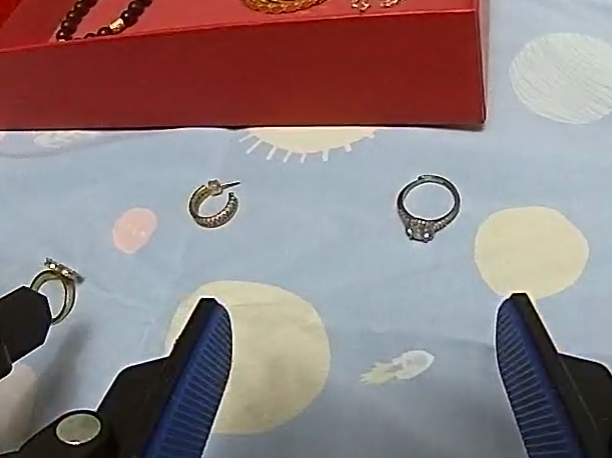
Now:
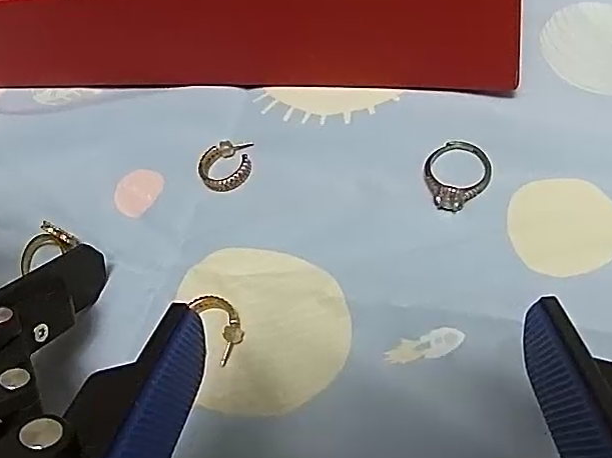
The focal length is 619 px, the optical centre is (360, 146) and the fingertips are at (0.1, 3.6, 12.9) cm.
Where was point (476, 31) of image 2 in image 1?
[446, 68]
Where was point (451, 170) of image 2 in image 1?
[422, 202]
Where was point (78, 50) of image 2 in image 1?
[74, 95]
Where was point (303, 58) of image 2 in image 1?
[285, 99]
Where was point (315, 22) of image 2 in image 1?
[292, 67]
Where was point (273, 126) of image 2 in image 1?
[258, 165]
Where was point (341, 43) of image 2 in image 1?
[317, 85]
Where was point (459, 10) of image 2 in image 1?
[430, 48]
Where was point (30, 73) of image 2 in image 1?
[30, 117]
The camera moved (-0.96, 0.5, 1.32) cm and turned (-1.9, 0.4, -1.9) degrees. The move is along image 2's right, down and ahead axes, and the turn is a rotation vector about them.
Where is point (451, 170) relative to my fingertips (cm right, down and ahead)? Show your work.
Same point in image 1: (422, 202)
Lens distortion: small
Corrected for the turn = (422, 202) rotated by (1.9, -0.4, 1.9) degrees = (416, 183)
Shift in x = 416 - 451 = -35 px
Pixels from centre = 416 - 360 = 56 px
Depth = (focal length * move right - pixels from centre * move ahead) / shift = (619 * (-0.96) - 56 * 1.32) / (-35) = (-594.24 - 73.92) / (-35) = -668.16 / (-35) = 19.1 cm
Right of the camera = (x - centre x) * depth / focal length = (451 - 360) * 19.1 / 619 = 2.8 cm
Down from the camera = (y - centre y) * depth / focal length = (170 - 146) * 19.1 / 619 = 0.7 cm
From the fingertips = (right, down, depth) - fingertips = (2.8, 0.7, 19.1) - (0.1, 3.6, 12.9) = (2.7, -2.9, 6.2) cm
Is that point where the fingertips would close? no
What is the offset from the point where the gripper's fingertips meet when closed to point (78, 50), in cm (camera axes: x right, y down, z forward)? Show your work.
Same point in image 1: (74, 95)
Lens distortion: too large to triangulate
Depth by eye ~ 22.1 cm
Right of the camera ~ -11.0 cm
Down from the camera ~ -3.7 cm
From the fingertips = (right, down, depth) - fingertips = (-11.0, -3.7, 22.1) - (0.1, 3.6, 12.9) = (-11.1, -7.3, 9.2) cm
Is that point where the fingertips would close? no
